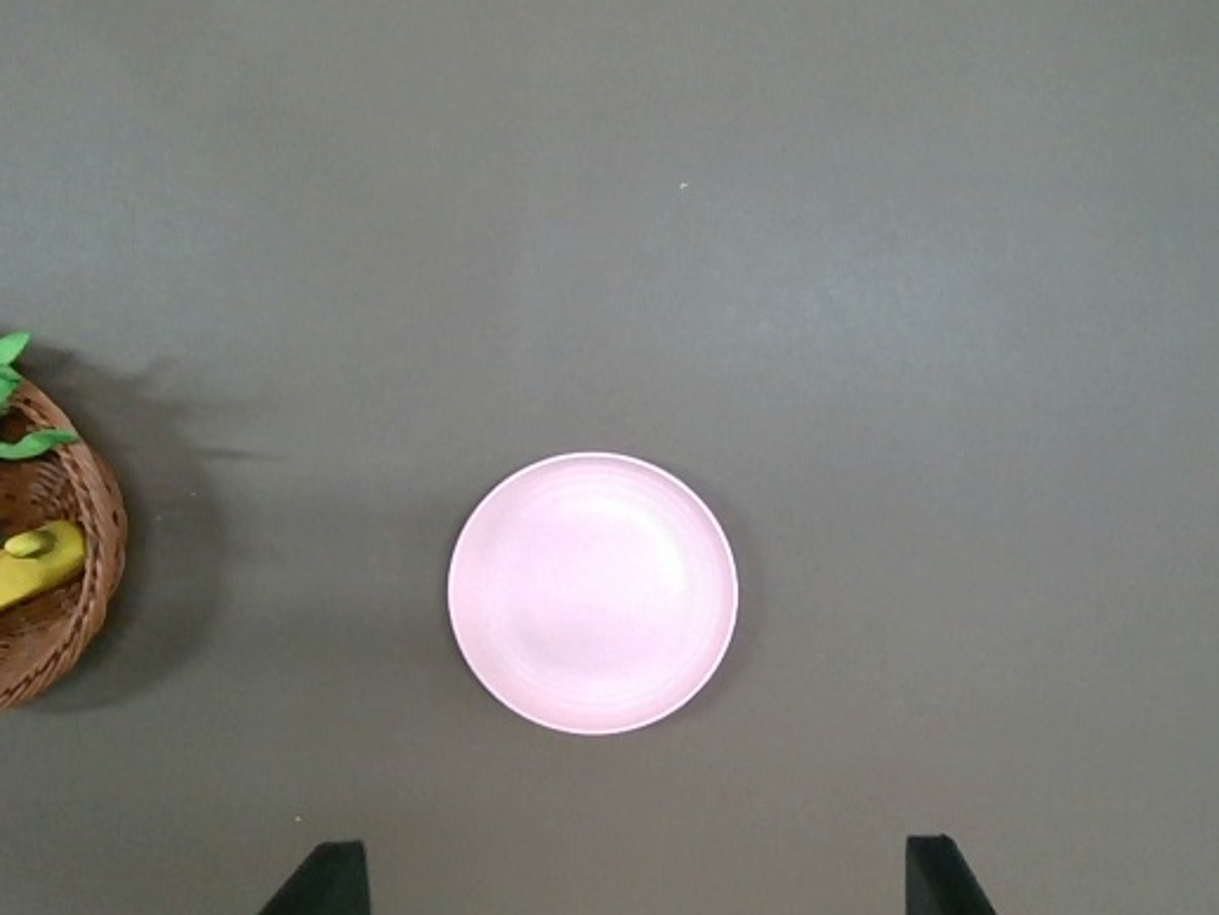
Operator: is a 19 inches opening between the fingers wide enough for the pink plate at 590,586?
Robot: yes
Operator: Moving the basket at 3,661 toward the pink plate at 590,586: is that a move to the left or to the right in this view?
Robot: right
